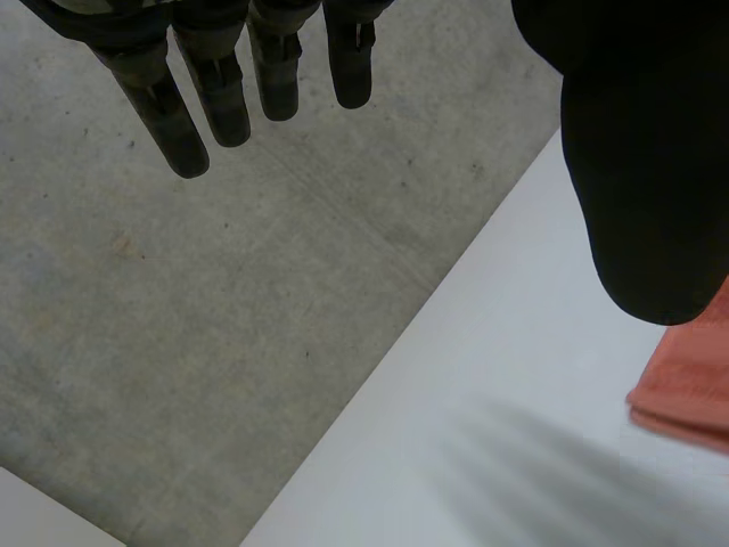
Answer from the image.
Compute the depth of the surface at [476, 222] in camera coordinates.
~76.3cm

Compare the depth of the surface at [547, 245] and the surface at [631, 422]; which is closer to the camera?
The surface at [631, 422]

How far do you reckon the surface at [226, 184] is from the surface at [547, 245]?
~45.4cm

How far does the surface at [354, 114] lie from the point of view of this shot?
~71.1cm

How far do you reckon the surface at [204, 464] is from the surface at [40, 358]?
~26.7cm

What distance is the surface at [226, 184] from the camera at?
~66.2cm

